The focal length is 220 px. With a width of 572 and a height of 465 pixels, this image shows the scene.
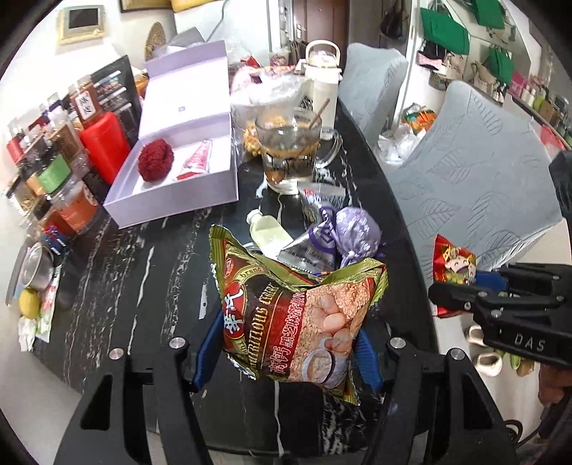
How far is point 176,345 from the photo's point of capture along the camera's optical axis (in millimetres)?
72

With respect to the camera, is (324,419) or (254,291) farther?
(324,419)

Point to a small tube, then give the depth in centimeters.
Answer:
[196,161], 36.5 centimeters

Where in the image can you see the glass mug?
(289,154)

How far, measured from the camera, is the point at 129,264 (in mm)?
261

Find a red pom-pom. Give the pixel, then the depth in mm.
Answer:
(156, 163), 329 mm

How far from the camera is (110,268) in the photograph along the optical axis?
258 millimetres

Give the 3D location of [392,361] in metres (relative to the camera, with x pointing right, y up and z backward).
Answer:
(0.041, -0.045, -0.067)

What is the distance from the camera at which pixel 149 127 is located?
377 mm

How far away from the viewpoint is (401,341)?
0.07 m

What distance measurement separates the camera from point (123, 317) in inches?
8.54

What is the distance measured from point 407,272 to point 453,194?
0.992 ft

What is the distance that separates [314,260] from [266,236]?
62mm

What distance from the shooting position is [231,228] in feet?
0.95

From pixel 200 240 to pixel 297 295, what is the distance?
22.4 cm

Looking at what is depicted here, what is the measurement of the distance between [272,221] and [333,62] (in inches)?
20.24

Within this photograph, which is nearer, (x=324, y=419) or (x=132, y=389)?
(x=132, y=389)

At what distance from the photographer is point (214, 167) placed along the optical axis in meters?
0.37

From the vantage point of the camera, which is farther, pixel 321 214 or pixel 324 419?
pixel 321 214

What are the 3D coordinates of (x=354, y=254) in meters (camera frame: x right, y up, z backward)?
(0.073, -0.013, -0.222)
